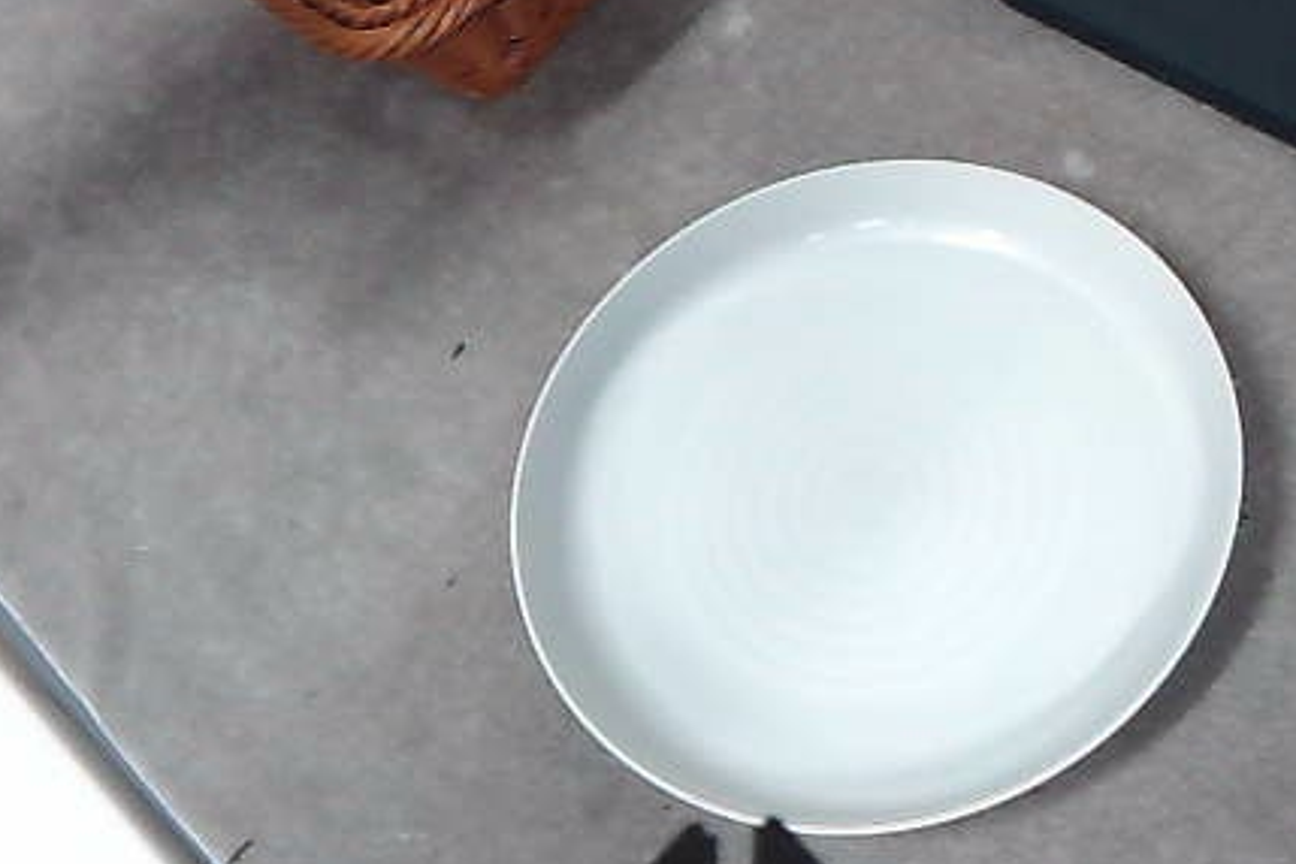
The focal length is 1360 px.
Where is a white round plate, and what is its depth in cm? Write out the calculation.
Position in the image: (874, 512)
Edges: (545, 662), (1210, 330)
Size in the image = sqrt((1210 - 545)**2 + (662 - 330)**2) = 743 px
Actual size ~ 18.4 cm
Distance = focal length * actual size / size in the image = 1360 * 18.4 / 743 = 33.7 cm
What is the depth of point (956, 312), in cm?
36.8
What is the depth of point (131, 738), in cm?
39.5
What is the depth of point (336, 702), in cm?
38.1
